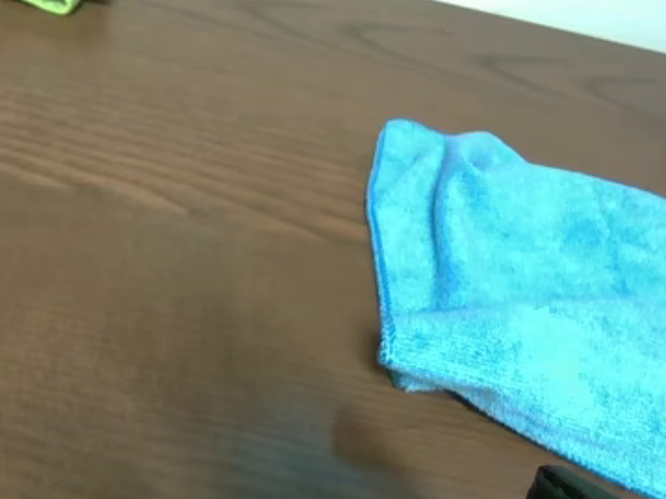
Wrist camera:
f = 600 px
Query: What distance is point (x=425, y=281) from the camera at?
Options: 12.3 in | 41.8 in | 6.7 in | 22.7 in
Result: 12.3 in
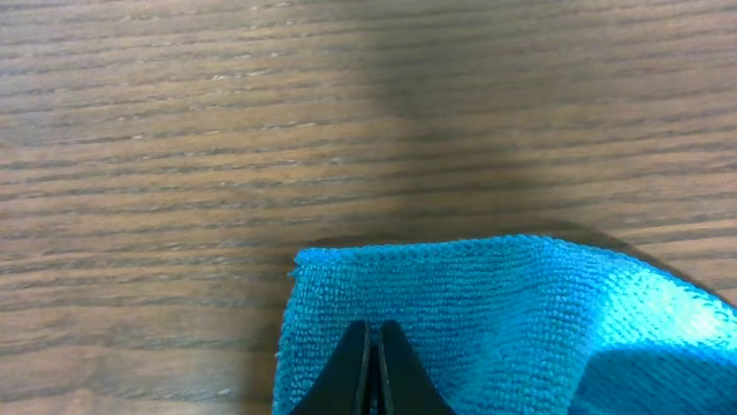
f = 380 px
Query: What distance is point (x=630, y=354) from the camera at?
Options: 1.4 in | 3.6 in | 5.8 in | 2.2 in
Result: 3.6 in
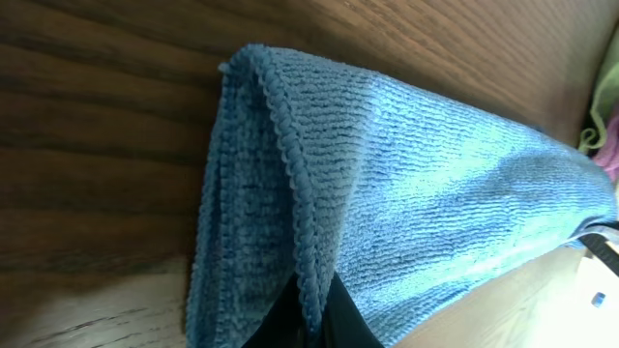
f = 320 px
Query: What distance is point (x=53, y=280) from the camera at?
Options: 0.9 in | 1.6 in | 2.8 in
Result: 2.8 in
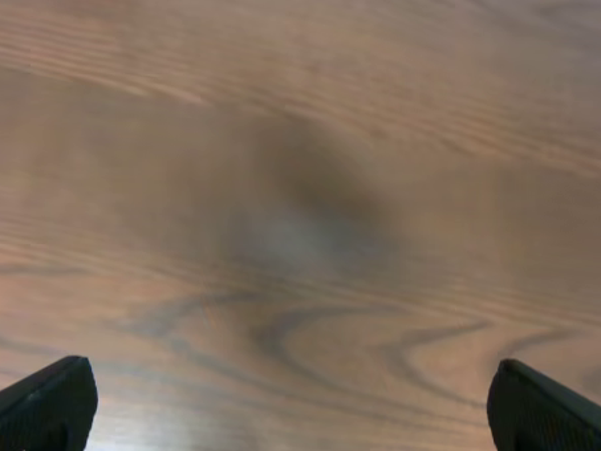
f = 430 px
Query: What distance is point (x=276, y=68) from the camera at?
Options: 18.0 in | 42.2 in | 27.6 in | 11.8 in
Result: 18.0 in
